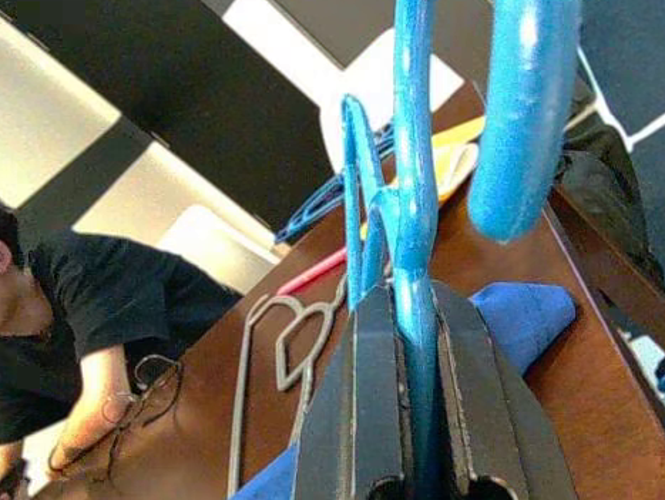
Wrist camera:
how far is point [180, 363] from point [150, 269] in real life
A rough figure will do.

approximately 0.33 m

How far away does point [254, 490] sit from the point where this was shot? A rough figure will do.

approximately 0.28 m

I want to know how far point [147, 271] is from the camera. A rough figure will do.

approximately 1.09 m

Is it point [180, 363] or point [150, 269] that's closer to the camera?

point [180, 363]

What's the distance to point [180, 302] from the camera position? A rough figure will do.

approximately 1.11 m

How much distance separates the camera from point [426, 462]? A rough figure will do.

approximately 0.08 m

